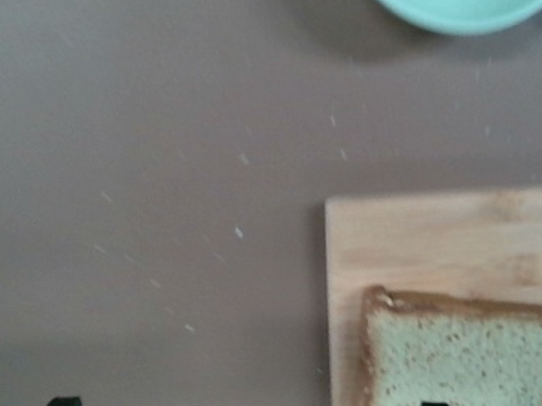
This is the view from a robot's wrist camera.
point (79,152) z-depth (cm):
31.4
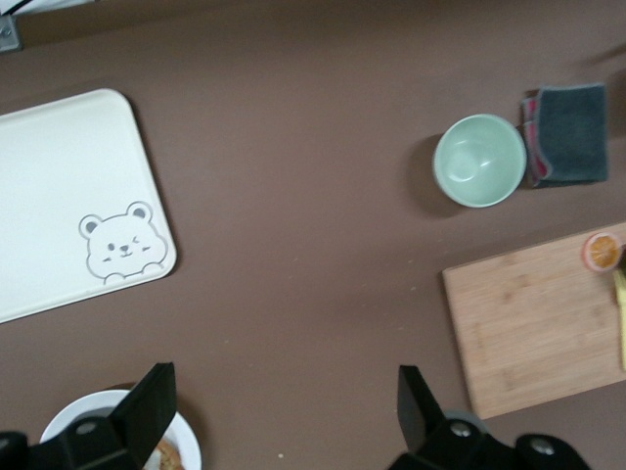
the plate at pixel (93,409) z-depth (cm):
52.9
